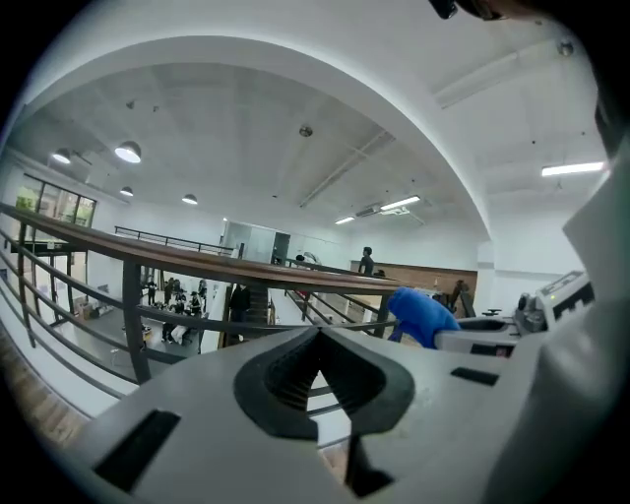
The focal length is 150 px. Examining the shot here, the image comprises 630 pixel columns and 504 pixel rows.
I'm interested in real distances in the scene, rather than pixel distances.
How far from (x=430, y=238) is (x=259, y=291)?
626.9 cm

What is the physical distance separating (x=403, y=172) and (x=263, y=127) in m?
3.352

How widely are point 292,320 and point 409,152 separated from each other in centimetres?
390.9

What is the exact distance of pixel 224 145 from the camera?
308.5 cm

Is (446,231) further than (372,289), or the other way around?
(446,231)

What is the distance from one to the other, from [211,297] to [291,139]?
6403 millimetres

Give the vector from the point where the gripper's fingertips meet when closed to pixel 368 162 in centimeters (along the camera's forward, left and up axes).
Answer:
(297.3, -120.5, 217.9)

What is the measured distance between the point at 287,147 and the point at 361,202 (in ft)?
10.432

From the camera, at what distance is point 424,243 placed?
4153mm

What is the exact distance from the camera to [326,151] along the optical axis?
122.72 inches

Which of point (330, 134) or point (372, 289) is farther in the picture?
point (330, 134)

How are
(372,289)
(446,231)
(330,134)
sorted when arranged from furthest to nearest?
(446,231), (330,134), (372,289)

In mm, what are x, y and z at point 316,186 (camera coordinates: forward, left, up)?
(4961, 23, 2341)

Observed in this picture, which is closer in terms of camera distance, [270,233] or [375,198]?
[375,198]

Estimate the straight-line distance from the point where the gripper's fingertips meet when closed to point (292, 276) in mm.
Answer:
409

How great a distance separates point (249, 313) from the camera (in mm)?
4523

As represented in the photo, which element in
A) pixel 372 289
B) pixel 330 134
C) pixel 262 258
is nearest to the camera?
pixel 372 289

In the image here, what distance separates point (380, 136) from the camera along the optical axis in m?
2.069

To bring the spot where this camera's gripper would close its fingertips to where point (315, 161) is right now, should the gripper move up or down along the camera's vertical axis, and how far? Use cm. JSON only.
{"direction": "up", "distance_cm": 249.3}

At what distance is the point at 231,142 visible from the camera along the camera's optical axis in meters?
2.993

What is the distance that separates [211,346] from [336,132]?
487.0 centimetres

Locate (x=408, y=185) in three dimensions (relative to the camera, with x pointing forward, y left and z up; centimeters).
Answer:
(342.1, -243.6, 181.2)

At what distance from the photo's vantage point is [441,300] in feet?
10.312

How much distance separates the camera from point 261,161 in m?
3.831

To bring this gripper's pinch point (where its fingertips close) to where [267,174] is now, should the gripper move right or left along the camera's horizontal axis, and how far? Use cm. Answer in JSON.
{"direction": "left", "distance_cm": 169.0}

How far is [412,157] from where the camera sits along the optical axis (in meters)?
2.464

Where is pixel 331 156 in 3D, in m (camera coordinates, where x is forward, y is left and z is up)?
(3.269, -0.347, 2.392)
